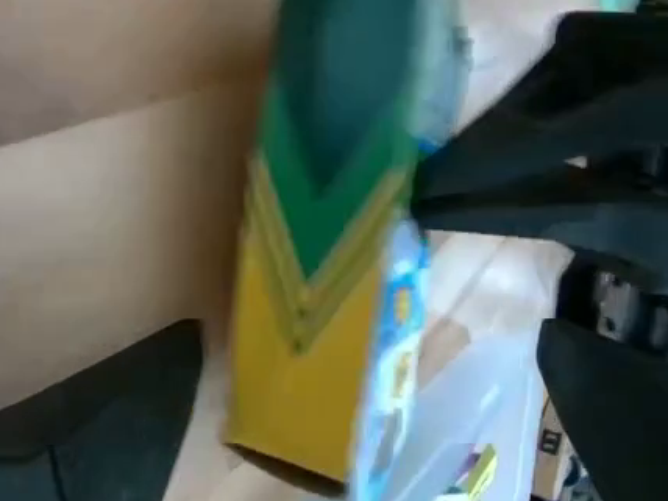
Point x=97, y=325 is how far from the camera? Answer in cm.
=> 9.3 centimetres
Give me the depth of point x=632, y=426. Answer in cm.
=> 8.0 centimetres
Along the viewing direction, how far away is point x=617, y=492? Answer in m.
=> 0.084 metres
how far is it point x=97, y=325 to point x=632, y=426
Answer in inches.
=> 3.7 inches
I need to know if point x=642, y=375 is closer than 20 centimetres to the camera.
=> Yep
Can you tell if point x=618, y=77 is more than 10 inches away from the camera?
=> Nope
